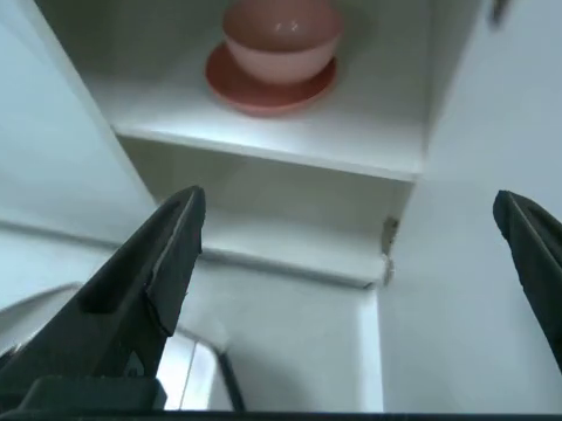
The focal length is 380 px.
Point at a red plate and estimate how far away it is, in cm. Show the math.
Location: (264, 99)
Edge pixels: (205, 75), (327, 92)
Apparent size = sqrt((327 - 205)^2 + (92 - 75)^2) = 123 px
True size: about 16.1 cm
Depth = focal length * true size / apparent size = 380 * 16.1 / 123 = 49.7 cm
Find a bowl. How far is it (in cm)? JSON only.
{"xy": [282, 33], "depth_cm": 50.5}
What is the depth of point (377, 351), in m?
0.715
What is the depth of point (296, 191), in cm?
75.6
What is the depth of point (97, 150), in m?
0.425
